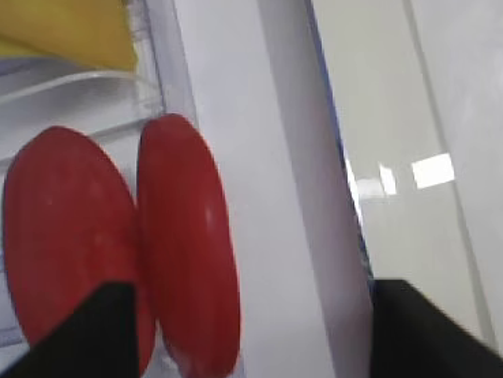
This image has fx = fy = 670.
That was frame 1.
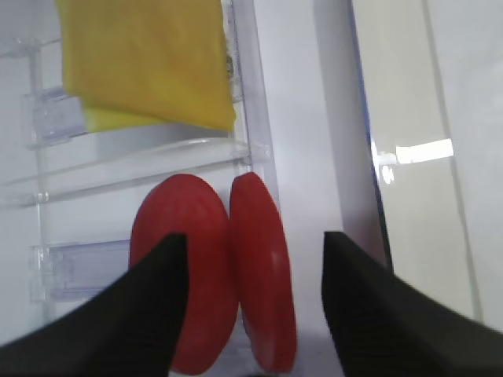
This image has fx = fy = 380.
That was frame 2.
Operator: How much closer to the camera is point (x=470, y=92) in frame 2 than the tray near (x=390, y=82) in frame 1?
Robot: 60 mm
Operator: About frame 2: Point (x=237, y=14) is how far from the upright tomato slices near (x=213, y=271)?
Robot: approx. 144 mm
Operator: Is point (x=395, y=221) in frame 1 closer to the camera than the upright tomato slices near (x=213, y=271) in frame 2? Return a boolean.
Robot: false
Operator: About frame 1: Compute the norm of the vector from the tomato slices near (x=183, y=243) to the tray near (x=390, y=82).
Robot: approx. 100 mm
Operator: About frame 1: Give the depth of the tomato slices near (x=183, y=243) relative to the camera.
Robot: approx. 182 mm
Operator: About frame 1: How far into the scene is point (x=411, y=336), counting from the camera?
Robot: approx. 96 mm
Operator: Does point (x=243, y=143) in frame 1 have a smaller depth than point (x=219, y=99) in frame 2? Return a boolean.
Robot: false
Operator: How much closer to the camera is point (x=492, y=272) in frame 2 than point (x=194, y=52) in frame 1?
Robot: 91 mm
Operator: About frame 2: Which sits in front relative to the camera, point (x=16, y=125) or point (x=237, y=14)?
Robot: point (x=237, y=14)
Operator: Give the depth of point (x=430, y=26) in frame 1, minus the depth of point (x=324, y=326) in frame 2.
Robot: 36 mm
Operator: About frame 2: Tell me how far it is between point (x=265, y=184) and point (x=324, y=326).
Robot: approx. 79 mm
